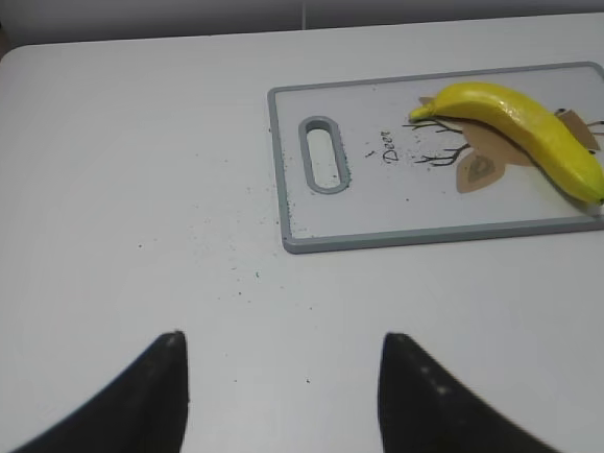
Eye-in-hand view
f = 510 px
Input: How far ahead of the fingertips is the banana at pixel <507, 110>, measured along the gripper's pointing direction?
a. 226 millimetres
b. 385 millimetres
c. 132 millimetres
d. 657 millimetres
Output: b
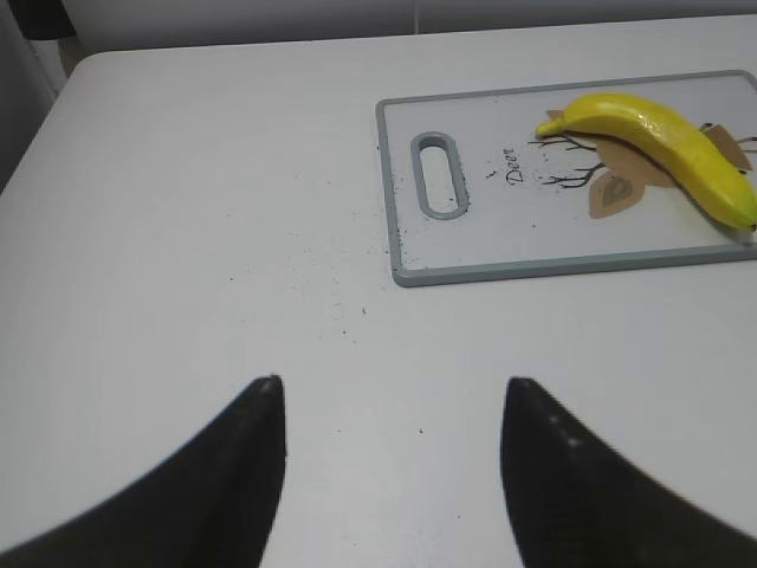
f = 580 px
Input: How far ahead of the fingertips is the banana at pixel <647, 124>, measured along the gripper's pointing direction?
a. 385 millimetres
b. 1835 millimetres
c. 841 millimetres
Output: a
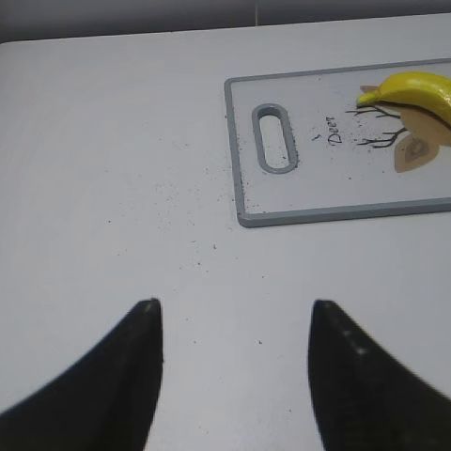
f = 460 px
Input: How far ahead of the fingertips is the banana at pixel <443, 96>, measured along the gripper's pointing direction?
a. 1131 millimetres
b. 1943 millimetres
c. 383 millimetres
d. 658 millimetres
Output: c
